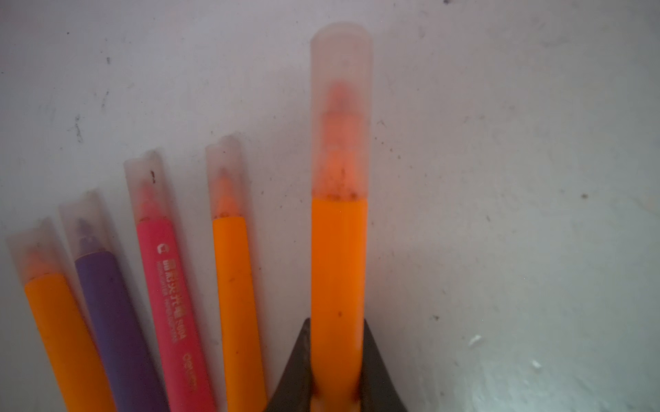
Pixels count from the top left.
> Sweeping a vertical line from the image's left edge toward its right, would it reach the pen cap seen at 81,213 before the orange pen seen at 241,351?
yes
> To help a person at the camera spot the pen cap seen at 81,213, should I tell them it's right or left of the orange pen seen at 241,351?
left
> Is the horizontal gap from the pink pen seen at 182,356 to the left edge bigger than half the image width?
no
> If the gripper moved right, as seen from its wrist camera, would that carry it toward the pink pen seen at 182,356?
no
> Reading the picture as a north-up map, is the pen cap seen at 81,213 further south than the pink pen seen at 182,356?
no
